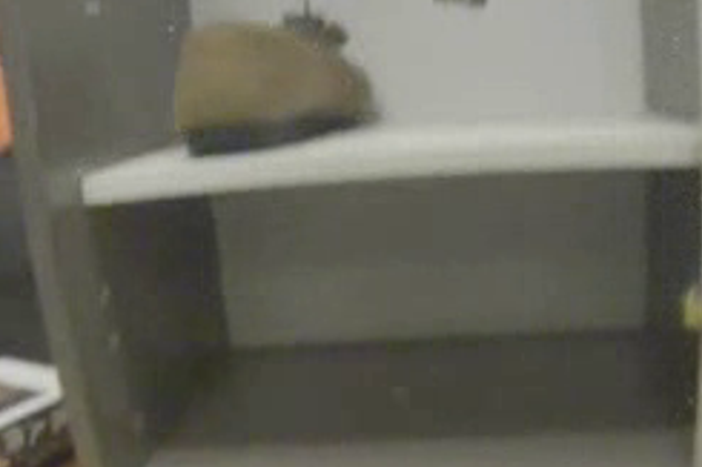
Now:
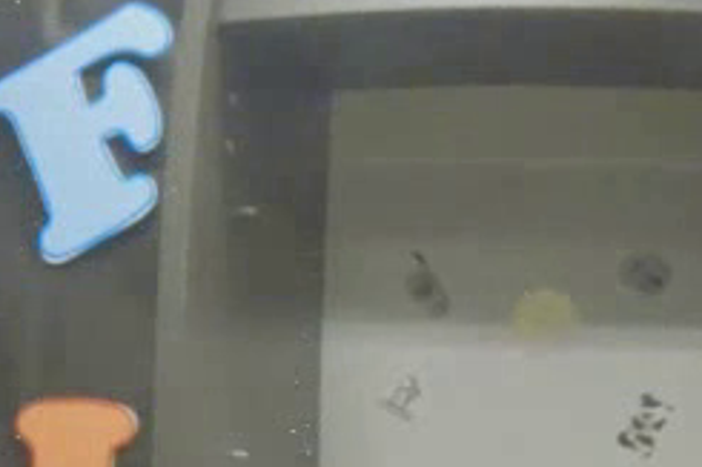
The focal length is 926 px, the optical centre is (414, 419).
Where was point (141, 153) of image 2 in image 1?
out of view
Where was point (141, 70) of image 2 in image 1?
out of view
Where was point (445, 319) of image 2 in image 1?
out of view
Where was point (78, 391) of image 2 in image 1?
out of view
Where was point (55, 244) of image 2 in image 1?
out of view
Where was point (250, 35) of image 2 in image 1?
out of view
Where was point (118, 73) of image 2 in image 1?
out of view
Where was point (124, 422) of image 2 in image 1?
out of view
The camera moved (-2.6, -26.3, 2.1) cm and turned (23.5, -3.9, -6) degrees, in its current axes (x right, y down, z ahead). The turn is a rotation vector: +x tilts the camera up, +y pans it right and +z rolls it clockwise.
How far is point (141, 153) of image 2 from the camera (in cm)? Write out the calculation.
Same point in image 1: out of view, so can't triangulate
Depth by eye: about 102.3 cm
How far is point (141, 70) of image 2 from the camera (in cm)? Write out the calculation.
Same point in image 1: out of view, so can't triangulate
Depth by eye: about 103.4 cm
